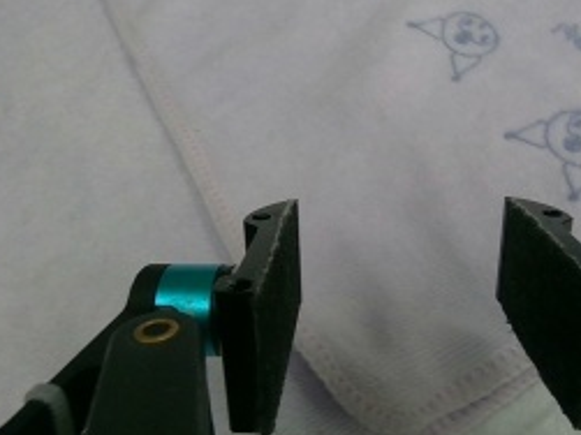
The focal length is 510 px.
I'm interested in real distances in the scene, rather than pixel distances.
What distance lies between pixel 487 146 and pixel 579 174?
0.089 feet

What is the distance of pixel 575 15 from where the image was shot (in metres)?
0.162

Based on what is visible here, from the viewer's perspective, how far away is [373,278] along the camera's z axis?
13.2cm

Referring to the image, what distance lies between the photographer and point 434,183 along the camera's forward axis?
5.58 inches

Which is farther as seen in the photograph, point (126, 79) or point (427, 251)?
point (126, 79)

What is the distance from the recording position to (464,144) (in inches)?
5.74

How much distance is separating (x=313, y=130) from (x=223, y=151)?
29 mm

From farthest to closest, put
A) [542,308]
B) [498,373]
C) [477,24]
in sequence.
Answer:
[477,24]
[498,373]
[542,308]

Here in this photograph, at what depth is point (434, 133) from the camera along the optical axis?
0.150m

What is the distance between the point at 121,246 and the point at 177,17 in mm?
98

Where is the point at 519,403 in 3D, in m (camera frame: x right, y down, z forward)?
(0.053, 0.044, 0.111)

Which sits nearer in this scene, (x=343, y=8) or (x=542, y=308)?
(x=542, y=308)

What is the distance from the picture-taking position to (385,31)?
0.571 ft

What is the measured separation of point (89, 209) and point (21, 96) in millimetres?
65

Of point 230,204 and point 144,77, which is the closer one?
point 230,204

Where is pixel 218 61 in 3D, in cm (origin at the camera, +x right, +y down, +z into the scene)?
(-2.5, -5.6, 18.4)

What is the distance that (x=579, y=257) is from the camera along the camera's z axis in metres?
0.073

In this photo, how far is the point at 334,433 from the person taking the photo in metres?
0.117

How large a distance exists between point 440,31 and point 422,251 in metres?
0.083

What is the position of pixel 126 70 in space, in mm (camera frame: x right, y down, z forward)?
(-59, -54, 192)

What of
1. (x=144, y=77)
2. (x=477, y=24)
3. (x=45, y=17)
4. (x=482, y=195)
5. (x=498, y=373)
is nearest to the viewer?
(x=498, y=373)

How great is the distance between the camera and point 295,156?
0.156m

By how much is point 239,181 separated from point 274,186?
0.011 m
